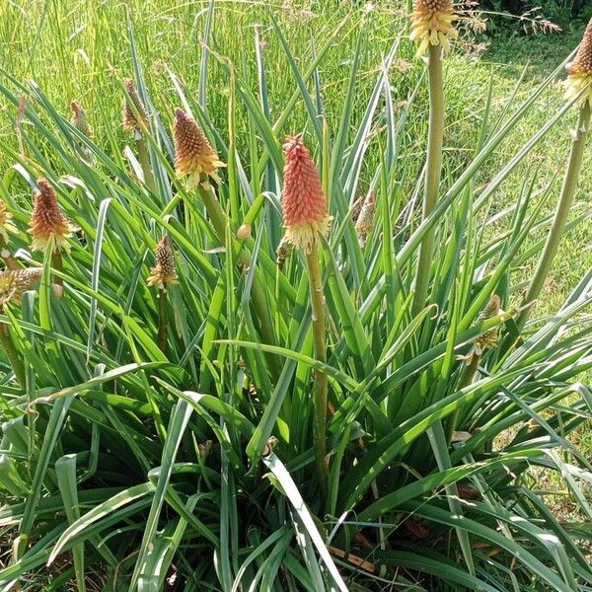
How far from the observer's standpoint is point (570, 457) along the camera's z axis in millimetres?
2342

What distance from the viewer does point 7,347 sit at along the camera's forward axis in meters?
1.50

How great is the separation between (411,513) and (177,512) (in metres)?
0.47

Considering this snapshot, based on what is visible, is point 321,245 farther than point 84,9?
No

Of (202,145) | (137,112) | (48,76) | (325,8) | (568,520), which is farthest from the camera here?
(325,8)

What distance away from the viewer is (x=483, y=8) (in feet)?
24.7

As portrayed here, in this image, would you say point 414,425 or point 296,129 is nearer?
point 414,425

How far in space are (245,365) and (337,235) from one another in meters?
0.37

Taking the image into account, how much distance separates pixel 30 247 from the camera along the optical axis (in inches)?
68.1

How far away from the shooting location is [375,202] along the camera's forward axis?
2.14 metres

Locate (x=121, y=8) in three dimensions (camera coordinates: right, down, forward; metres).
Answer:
(-0.85, -1.41, 3.88)

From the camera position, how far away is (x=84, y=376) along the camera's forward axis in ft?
5.11

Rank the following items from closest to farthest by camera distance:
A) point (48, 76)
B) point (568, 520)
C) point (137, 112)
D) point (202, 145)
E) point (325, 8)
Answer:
point (202, 145), point (137, 112), point (568, 520), point (48, 76), point (325, 8)

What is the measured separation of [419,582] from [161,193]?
116 cm

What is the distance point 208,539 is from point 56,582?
33 cm

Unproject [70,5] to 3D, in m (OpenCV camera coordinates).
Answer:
(-1.13, -1.46, 3.98)

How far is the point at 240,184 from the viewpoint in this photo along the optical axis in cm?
201

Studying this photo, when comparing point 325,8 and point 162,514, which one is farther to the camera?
point 325,8

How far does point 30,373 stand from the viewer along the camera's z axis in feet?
4.85

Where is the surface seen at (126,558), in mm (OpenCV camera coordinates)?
(-335, 520, 1571)

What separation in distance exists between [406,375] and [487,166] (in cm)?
275

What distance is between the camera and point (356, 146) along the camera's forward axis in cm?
212

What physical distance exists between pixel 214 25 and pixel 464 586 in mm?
2909
